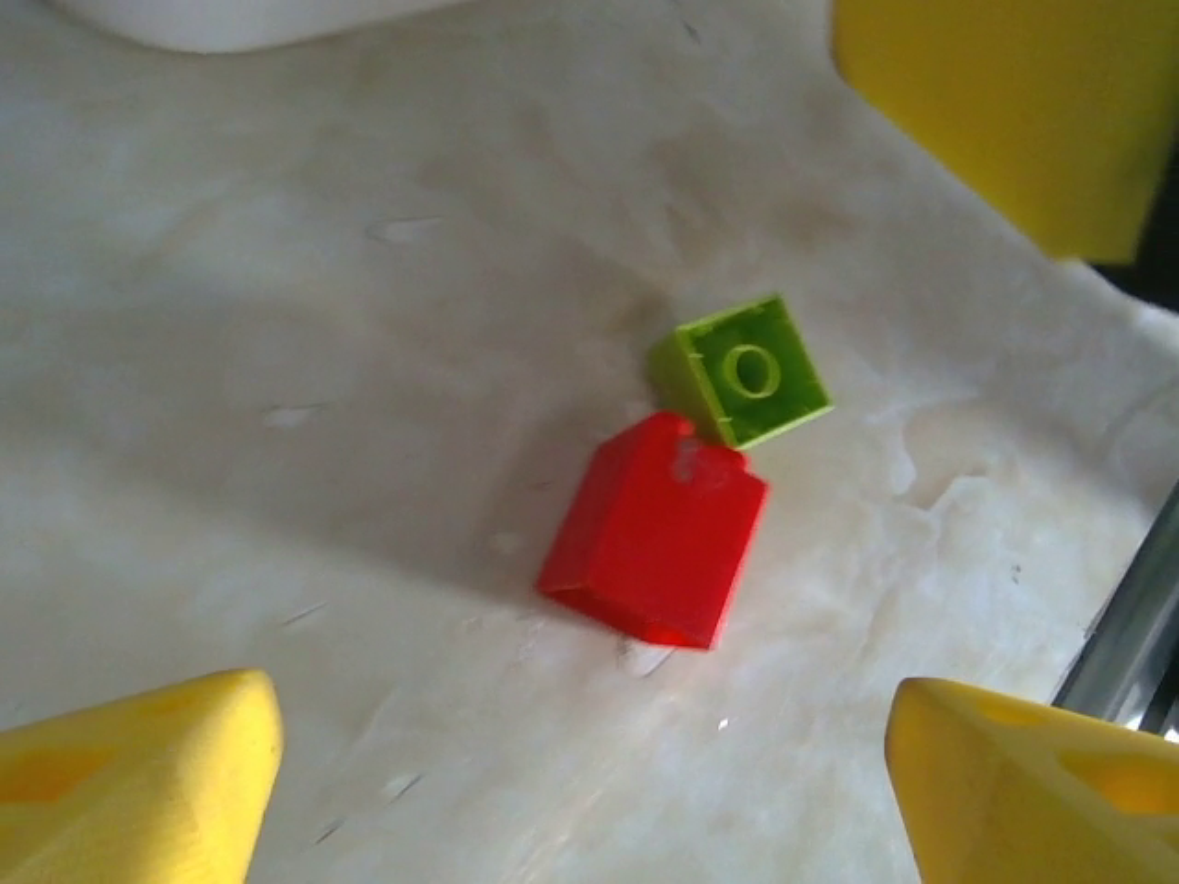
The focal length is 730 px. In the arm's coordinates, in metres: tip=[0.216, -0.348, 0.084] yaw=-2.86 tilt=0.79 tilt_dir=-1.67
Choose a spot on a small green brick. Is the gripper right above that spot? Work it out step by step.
Small green brick: at (734, 369)
Where the gripper would land: (469, 683)
Error right in the image: about 0.055 m
Error up in the image: about 0.072 m
Image right, in the arm's axes = (cos(yaw), sin(yaw)) = (cos(-2.86), sin(-2.86)) = (-0.961, -0.278)
Image up, in the arm's axes = (-sin(yaw), cos(yaw)) = (0.278, -0.961)
Move = error right * image right + error up * image up = 0.055 * (-0.961, -0.278) + 0.072 * (0.278, -0.961) = (-0.033, -0.084) m
Target = tip + move = (0.216, -0.348) + (-0.033, -0.084) = (0.183, -0.432) m
Length of the move = sqrt((-0.033)^2 + (-0.084)^2) = 0.090 m
Lined up (within 0.02 m)? 0.090 >= 0.02, so no
